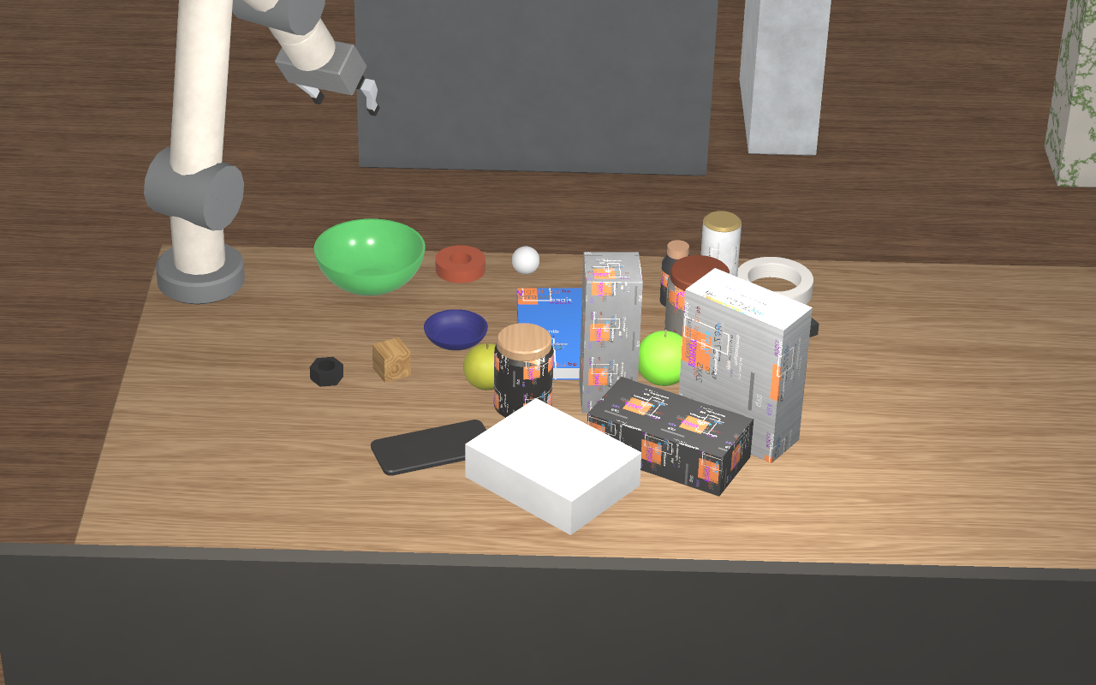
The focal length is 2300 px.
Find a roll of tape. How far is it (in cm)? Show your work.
Pixel: (460, 271)
Endpoints: (435, 264), (485, 264)
Span in the image = 485 - 435 = 50 px
True span ≈ 7.1 cm
Depth = focal length × true span / span in the image = 2300 × 7.1 / 50 = 326.6 cm
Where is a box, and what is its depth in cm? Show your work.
Pixel: (552, 466)
Endpoints: (488, 429), (618, 500)
Span in the image = √((618 - 488)² + (500 - 429)²) = 148 px
True span ≈ 18.7 cm
Depth = focal length × true span / span in the image = 2300 × 18.7 / 148 = 290.6 cm
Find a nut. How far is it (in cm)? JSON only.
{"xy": [326, 372], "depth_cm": 304.0}
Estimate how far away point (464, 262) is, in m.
3.307
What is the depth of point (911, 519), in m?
2.837
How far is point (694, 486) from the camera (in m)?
2.877
